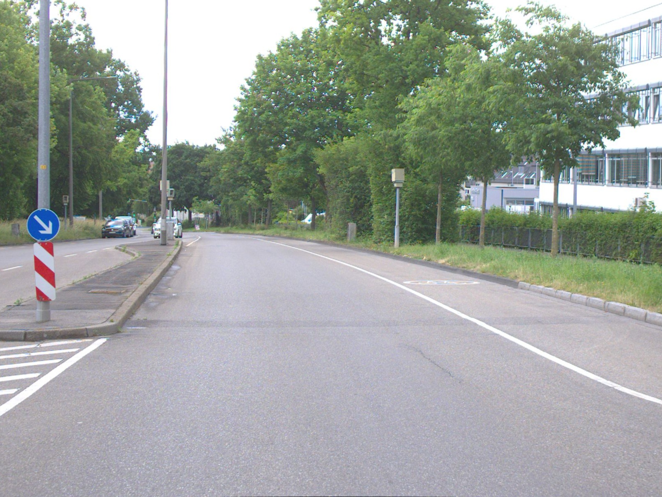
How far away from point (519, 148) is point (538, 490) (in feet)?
108

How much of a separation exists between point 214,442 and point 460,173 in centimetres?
4053

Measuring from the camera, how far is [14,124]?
73.5 m

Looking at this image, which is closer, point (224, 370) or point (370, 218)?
point (224, 370)

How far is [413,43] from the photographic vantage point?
2267 inches

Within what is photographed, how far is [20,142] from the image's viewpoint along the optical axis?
245 ft

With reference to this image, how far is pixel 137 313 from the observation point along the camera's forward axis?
66.1ft

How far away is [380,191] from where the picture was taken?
216 ft

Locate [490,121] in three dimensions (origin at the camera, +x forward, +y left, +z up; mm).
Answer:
(40383, -4545, 3602)

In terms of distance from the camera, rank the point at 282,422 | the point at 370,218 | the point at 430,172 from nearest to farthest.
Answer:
the point at 282,422 → the point at 430,172 → the point at 370,218

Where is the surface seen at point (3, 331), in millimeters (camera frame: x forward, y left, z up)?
(17621, 4067, -1030)

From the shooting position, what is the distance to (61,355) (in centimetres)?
1542

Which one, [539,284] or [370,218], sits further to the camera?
[370,218]

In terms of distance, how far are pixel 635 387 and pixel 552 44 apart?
2048 cm

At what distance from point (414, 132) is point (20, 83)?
3207 cm

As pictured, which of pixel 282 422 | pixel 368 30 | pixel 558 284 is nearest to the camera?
pixel 282 422

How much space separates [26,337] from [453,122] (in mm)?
26362

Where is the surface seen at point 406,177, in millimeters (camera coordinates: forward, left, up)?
(50869, -2696, 2509)

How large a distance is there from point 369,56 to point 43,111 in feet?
85.4

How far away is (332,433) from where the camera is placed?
1024 cm

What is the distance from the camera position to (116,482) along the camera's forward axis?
27.5ft

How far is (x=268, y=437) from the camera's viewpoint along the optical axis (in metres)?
10.1

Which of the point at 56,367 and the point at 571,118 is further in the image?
the point at 571,118
